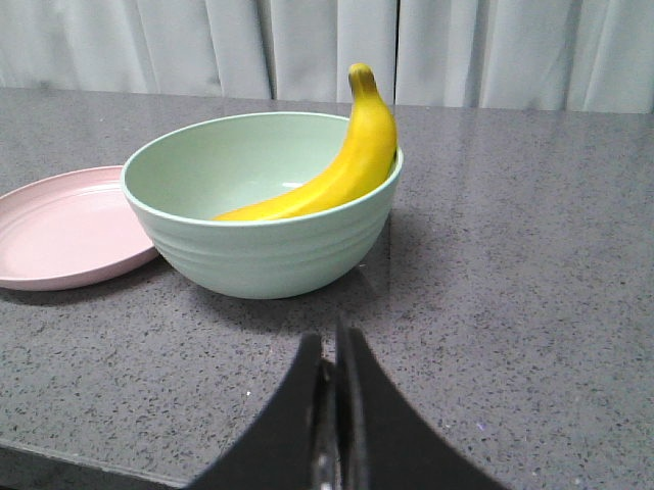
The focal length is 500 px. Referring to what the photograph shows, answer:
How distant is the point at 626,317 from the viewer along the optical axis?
34.6 centimetres

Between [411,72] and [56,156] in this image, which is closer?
[56,156]

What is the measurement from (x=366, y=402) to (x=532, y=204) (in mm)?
453

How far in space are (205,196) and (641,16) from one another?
23.35 inches

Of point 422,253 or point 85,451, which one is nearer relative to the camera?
point 85,451

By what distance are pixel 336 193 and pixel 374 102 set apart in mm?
74

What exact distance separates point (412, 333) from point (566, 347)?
97 mm

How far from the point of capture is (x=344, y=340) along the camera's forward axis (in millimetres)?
107

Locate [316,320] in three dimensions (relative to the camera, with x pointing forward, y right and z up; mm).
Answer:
(354, -5, -61)

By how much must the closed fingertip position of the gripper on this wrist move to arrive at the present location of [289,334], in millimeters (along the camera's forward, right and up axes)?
(226, -26, -37)

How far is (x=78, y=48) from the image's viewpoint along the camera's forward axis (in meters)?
0.856

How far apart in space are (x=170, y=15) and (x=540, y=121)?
1.868 ft

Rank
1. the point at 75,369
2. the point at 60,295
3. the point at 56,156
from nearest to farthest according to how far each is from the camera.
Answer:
the point at 75,369, the point at 60,295, the point at 56,156

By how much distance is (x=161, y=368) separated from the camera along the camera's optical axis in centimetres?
32.1

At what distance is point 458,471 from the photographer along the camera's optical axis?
0.064 m

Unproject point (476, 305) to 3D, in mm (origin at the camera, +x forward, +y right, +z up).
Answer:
(362, 110, -52)

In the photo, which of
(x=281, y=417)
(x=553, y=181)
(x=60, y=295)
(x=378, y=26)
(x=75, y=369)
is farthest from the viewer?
(x=378, y=26)

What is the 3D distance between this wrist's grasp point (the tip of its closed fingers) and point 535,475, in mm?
190

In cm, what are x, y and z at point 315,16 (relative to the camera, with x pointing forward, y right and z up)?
(73.9, -1.2, 31.6)

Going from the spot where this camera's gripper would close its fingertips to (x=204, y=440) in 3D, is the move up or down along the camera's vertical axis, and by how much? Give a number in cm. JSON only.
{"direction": "down", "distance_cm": 8.0}

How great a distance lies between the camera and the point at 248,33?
766 mm

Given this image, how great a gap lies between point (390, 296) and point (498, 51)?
48.0 cm

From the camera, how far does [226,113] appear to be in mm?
764

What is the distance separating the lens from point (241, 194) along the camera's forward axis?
0.452 metres

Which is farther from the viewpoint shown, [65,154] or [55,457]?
[65,154]

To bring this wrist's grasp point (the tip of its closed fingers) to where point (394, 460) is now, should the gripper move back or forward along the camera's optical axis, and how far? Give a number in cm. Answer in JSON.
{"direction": "back", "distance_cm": 5.0}

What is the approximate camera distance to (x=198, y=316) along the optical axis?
0.362 meters
